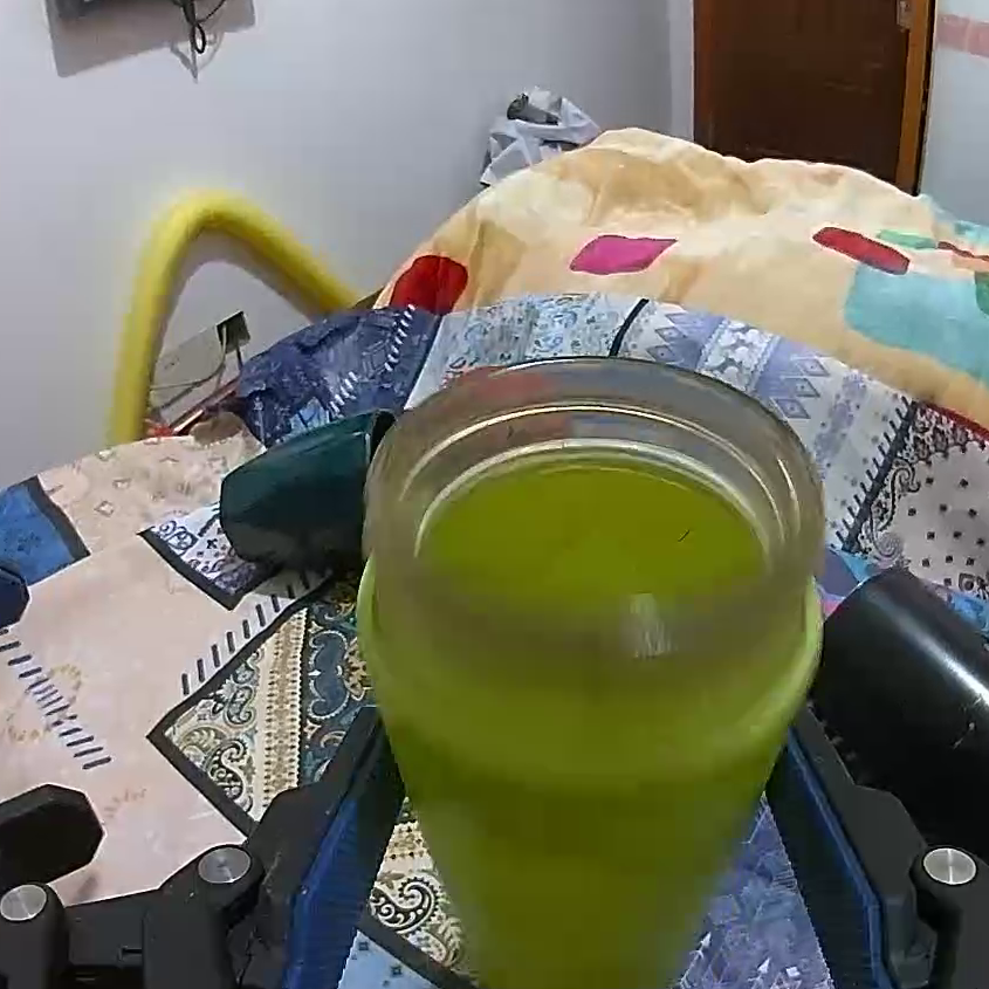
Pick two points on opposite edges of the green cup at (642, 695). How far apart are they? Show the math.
Real size ~ 5.0 cm
Edge pixels: (375, 692), (803, 698)
Size in pixels = sqrt((803 - 375)**2 + (698 - 692)**2) = 428 px
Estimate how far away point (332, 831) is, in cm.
8.1
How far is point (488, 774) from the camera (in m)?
0.08
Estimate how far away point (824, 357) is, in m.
0.50
